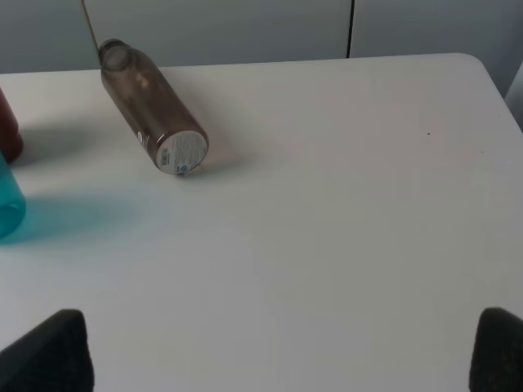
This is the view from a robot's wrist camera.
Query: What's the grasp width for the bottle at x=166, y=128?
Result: 2 inches
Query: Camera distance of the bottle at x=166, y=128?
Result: 19 inches
